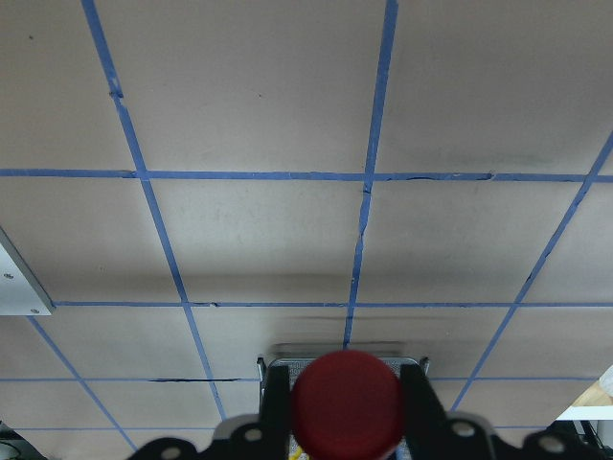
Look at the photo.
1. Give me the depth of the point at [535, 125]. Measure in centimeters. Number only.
42.6
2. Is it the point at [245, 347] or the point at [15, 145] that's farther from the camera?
point at [245, 347]
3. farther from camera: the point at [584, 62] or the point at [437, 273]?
point at [437, 273]
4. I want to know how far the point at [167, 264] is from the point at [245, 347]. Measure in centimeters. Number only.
22.5
